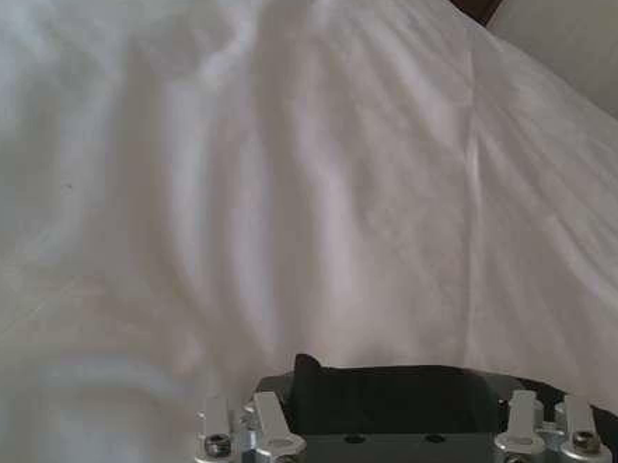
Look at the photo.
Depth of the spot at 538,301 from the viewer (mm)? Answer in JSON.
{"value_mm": 328}
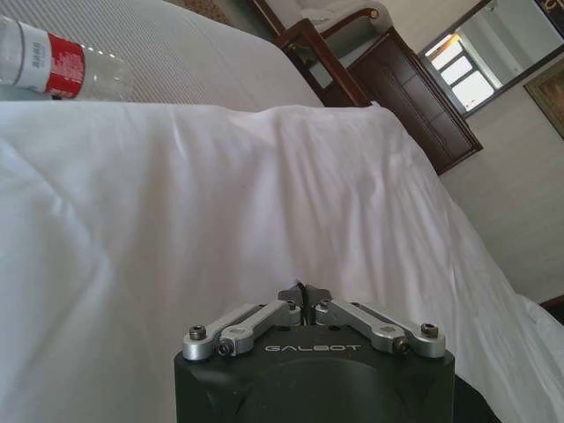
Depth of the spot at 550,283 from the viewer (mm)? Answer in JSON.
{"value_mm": 3135}
